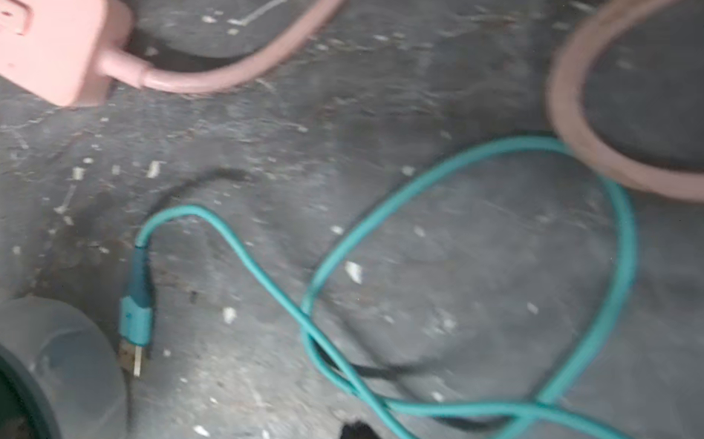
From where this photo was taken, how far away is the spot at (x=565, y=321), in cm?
About 19.1 cm from the camera.
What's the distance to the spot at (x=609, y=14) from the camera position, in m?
Roughly 0.171 m from the viewpoint.
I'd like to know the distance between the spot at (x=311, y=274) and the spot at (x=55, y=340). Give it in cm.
Approximately 9.9 cm.
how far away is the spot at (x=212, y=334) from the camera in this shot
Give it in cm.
Maybe 19.9 cm.
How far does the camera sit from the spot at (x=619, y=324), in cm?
It's about 19.0 cm away.
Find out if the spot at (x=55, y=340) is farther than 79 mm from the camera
Yes
